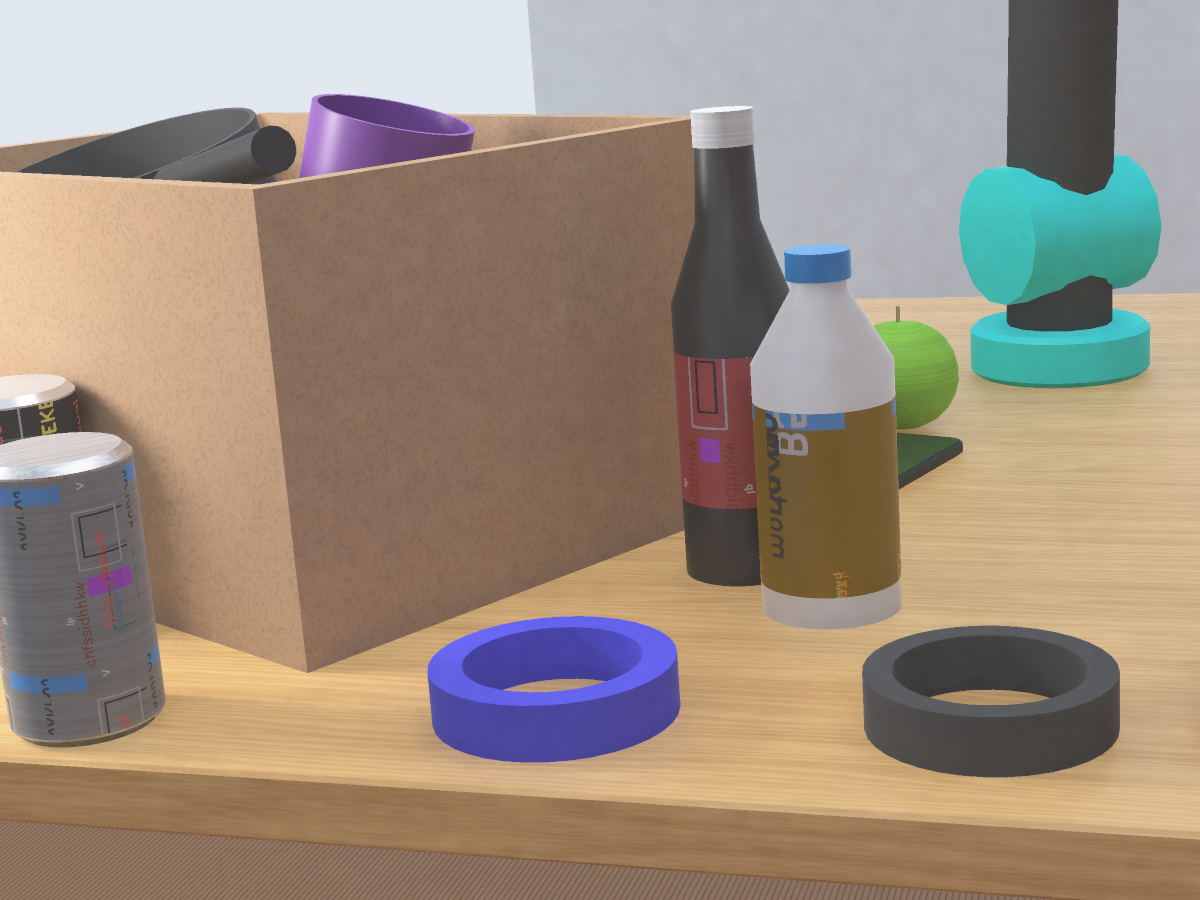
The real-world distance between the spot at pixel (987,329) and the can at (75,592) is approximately 756 millimetres.
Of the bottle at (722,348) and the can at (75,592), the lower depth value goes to the can.
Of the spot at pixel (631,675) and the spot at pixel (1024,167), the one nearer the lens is the spot at pixel (631,675).
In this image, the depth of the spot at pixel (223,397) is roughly 873 millimetres.
